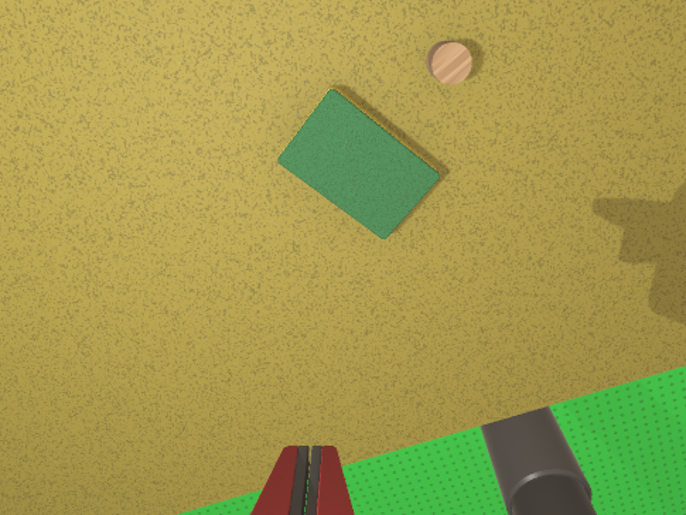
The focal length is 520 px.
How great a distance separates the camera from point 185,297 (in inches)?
18.48

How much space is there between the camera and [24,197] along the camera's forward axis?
16.96 inches

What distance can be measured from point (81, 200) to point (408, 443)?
0.386 m

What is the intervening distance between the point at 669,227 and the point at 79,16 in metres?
0.498

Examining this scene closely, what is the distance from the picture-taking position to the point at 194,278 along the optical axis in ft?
1.512

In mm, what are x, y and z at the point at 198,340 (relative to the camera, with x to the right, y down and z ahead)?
(-134, 76, 489)

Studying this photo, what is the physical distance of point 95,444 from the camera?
0.545 meters

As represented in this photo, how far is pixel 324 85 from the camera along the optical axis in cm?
38.8

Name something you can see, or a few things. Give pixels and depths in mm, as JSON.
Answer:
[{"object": "cylinder", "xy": [449, 62], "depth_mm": 351}, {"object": "sponge", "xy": [358, 163], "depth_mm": 387}]

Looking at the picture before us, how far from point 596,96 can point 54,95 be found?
417 millimetres

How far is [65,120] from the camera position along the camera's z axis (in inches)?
15.87

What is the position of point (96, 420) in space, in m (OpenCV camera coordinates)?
(-0.245, 0.162, 0.531)

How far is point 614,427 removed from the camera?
148.8 cm

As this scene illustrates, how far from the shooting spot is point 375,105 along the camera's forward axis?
39.4cm
